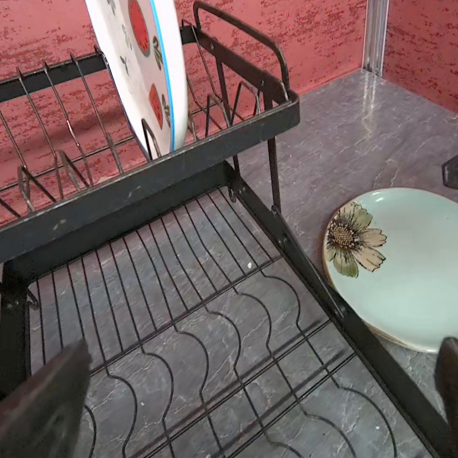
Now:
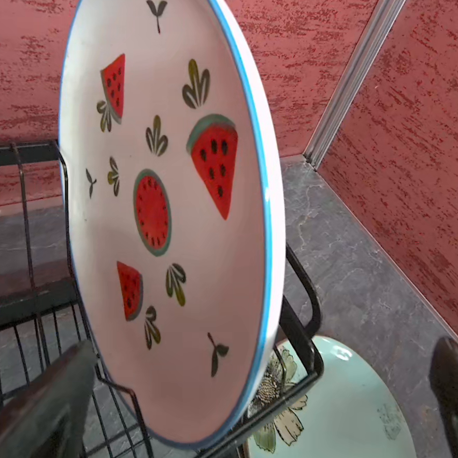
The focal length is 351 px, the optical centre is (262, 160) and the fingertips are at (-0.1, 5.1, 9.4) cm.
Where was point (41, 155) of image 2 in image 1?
[94, 66]
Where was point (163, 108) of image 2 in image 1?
out of view
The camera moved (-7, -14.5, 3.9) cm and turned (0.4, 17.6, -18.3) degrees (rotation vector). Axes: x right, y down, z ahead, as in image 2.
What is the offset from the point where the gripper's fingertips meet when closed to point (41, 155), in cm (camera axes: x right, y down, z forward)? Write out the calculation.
Match in image 1: (94, 66)
Lens distortion: small
Corrected for the turn = (94, 66) rotated by (-0.4, -17.6, 18.3) degrees = (-13, -29)
Disparity in y = -29 - 155 = -184 px
Pixels from centre = -29 - 160 = -189 px
Depth = (focal length * move down - pixels from centre * move ahead) / disparity = (351 * (-14.5) - (-189) * 3.9) / (-184) = (-5089.5 - (-737.1)) / (-184) = -4352.4 / (-184) = 23.7 cm
Right of the camera = (x - centre x) * depth / focal length = (41 - 262) * 23.7 / 351 = -14.9 cm
Down from the camera = (y - centre y) * depth / focal length = (155 - 160) * 23.7 / 351 = -0.3 cm
From the fingertips = (right, down, depth) - fingertips = (-14.9, -0.3, 23.7) - (-0.1, 5.1, 9.4) = (-14.8, -5.4, 14.3) cm
Between the fingers? no
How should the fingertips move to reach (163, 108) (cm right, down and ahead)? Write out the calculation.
Match in image 1: out of view, so can't triangulate
Depth: about 15.8 cm
Right of the camera: about -4.4 cm
Down from the camera: about -2.2 cm
From the fingertips = (right, down, depth) - fingertips = (-4.4, -2.2, 15.8) - (-0.1, 5.1, 9.4) = (-4.3, -7.3, 6.4) cm
Between the fingers? no
